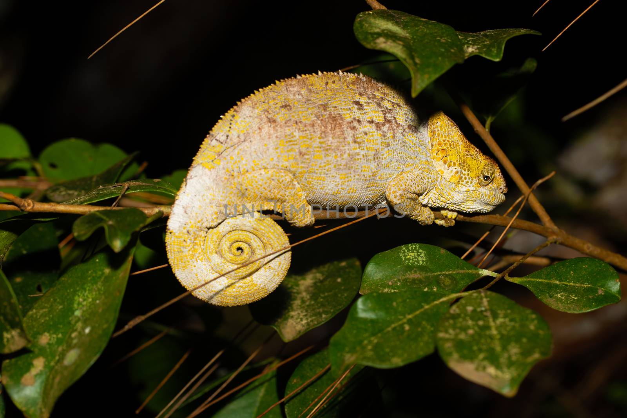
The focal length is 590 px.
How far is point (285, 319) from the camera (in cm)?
24.4
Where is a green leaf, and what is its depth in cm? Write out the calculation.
Pixel: (427, 42)
Edge pixels: (356, 34), (539, 34)
Apparent size = 539 - 356 = 183 px
Physical size ~ 6.0 cm
Depth = focal length * physical size / apparent size = 590 * 6.0 / 183 = 19.3 cm
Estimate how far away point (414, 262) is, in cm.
21.5
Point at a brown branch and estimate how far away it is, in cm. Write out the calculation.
Pixel: (496, 222)
Edge pixels: (0, 204), (623, 257)
Apparent size = sqrt((623 - 0)**2 + (257 - 204)**2) = 625 px
Physical size ~ 25.2 cm
Depth = focal length * physical size / apparent size = 590 * 25.2 / 625 = 23.8 cm
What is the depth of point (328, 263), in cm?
27.1
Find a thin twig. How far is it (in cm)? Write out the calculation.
Pixel: (502, 159)
Edge pixels: (450, 89), (553, 228)
Apparent size = sqrt((553 - 450)**2 + (228 - 89)**2) = 173 px
Physical size ~ 7.0 cm
Depth = focal length * physical size / apparent size = 590 * 7.0 / 173 = 23.9 cm
